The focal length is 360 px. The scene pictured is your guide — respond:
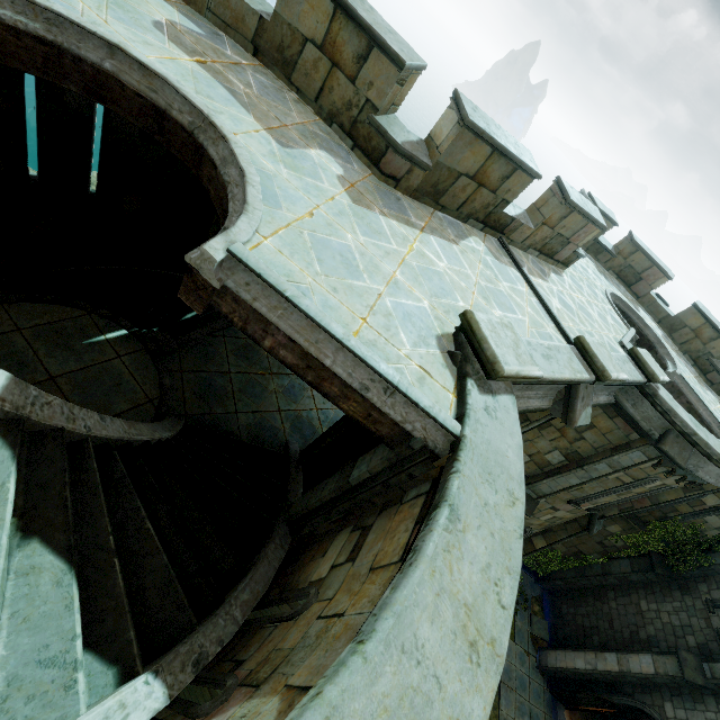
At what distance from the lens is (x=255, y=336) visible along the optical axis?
3.38 meters

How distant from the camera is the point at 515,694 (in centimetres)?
1366

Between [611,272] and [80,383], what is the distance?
18723 mm

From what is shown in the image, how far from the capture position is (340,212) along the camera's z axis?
15.2 feet

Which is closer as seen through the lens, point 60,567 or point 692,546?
point 60,567

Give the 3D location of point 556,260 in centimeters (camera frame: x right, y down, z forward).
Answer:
(538, -273, 987)

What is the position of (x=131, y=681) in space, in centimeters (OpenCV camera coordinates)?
(-168, 236, 264)

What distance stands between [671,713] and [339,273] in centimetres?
1812

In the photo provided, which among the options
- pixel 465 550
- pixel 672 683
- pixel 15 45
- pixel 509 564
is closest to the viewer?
pixel 465 550

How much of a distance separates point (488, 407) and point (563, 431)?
26.3ft

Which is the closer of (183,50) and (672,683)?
(183,50)

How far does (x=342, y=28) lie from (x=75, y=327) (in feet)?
21.5

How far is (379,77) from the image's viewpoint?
539 cm

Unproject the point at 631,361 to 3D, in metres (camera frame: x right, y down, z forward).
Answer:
(6.34, 0.04, 8.41)

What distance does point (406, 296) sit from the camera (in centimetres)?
441

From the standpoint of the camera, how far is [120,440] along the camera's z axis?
3816mm

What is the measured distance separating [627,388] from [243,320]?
9452mm

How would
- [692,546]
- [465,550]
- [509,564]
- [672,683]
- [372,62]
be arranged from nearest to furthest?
[465,550] < [509,564] < [372,62] < [672,683] < [692,546]

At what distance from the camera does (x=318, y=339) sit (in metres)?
3.18

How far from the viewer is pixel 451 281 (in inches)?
214

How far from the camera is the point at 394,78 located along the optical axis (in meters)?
5.31

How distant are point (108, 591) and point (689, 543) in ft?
62.9

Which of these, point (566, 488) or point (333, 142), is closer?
point (333, 142)
